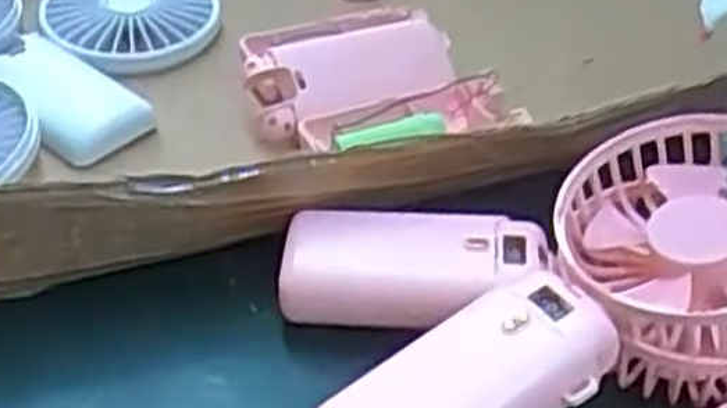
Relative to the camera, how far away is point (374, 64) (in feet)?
1.57

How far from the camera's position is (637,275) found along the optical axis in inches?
14.77

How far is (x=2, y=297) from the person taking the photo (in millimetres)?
392

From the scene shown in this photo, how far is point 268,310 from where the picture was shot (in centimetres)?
40.2

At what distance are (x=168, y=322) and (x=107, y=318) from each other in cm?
2.3

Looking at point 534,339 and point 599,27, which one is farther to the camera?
point 599,27

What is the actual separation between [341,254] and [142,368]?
8.1cm

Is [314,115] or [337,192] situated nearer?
[337,192]

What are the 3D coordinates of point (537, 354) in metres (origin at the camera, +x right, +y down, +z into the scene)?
(0.053, 0.046, 0.334)

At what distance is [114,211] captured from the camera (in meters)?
0.37

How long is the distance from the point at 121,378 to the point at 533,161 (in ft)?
0.59

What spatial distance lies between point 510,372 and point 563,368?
1.6 centimetres

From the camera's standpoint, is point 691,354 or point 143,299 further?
point 143,299

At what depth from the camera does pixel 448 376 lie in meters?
0.34

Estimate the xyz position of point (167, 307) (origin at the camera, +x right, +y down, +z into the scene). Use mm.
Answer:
(-73, 39, 402)

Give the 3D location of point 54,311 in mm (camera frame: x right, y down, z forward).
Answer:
(-116, 40, 402)

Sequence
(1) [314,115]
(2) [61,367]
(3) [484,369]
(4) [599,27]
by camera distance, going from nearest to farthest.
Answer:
(3) [484,369] < (2) [61,367] < (1) [314,115] < (4) [599,27]

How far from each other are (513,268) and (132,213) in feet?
0.44

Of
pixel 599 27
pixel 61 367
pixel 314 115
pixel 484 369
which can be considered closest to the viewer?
pixel 484 369

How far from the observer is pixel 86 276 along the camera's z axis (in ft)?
1.31

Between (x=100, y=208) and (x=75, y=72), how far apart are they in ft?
0.44

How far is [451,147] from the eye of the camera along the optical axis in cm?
40.9

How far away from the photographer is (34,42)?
488mm
